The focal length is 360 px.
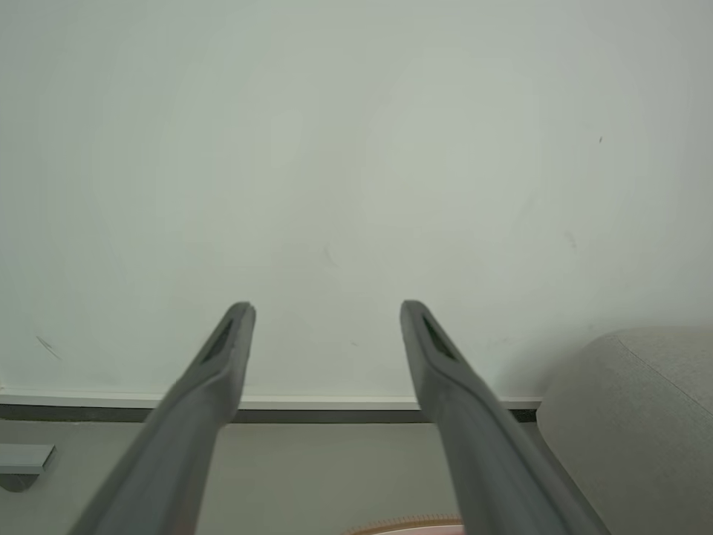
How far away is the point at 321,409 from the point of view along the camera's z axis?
72.1cm

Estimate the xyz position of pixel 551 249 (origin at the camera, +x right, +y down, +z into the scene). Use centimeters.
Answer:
(34.4, -3.1, 67.5)

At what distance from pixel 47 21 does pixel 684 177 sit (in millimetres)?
984

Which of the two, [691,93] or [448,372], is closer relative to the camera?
[448,372]

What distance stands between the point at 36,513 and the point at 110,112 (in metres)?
0.61

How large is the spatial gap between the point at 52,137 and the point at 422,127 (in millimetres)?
515

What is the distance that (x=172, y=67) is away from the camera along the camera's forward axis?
450 mm

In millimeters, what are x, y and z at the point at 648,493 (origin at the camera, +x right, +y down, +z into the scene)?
(382, 294, 476)

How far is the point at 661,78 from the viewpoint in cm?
58.1

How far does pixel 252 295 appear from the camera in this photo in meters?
0.60

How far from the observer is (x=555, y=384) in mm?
671

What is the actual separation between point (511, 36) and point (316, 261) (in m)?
0.42

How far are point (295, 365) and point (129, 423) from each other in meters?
0.35

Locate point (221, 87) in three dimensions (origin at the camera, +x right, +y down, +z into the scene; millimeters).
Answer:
(-178, -239, 470)

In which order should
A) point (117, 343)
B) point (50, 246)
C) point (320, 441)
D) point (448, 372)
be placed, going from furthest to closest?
point (320, 441) → point (117, 343) → point (50, 246) → point (448, 372)

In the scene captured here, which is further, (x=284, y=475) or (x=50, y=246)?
(x=284, y=475)

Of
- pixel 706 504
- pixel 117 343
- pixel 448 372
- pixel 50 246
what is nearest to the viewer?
pixel 448 372

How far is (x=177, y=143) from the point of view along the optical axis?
0.48 meters

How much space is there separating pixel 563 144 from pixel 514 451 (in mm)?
649

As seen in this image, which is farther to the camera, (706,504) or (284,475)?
(284,475)

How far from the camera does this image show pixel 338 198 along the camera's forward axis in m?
0.56

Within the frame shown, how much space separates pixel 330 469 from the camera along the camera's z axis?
659mm

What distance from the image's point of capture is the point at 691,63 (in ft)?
1.90
